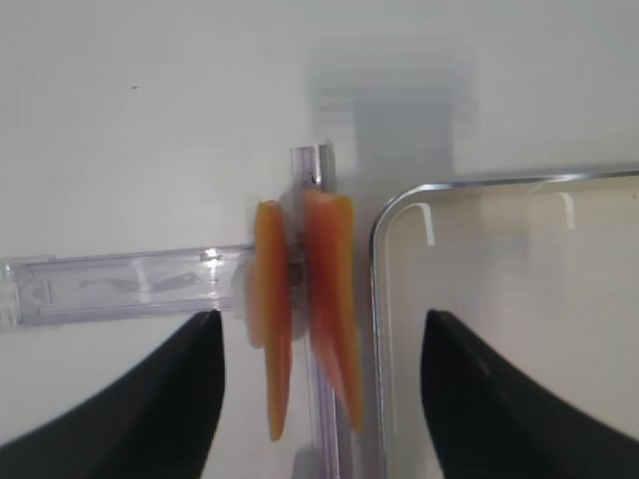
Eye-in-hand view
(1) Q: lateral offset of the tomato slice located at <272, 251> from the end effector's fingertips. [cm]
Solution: 2 centimetres left, roughly.
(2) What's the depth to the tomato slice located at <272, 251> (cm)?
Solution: The depth is 17 centimetres.
